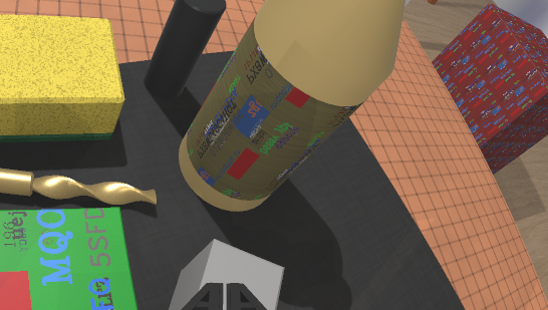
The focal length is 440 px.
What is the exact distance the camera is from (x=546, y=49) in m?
1.506

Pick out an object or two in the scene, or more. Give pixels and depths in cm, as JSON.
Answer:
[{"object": "sponge", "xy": [27, 79], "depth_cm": 19.1}, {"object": "box", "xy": [55, 295], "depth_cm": 15.6}, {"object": "cylinder", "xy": [184, 38], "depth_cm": 23.5}]

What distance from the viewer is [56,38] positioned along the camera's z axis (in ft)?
0.698

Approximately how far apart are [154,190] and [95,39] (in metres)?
0.090

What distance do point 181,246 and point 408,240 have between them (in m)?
0.175

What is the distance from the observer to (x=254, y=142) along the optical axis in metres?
0.206

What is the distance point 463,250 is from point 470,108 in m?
1.301

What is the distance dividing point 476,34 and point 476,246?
1.332 m

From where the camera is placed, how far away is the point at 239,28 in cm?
35.6

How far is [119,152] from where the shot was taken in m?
0.240

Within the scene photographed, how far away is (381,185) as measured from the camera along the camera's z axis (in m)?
0.334

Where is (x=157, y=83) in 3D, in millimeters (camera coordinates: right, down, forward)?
(-72, -44, 265)

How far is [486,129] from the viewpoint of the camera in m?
1.442

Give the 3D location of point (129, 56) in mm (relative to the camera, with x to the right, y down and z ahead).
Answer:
(-97, -67, 283)

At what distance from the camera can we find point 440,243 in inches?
13.19
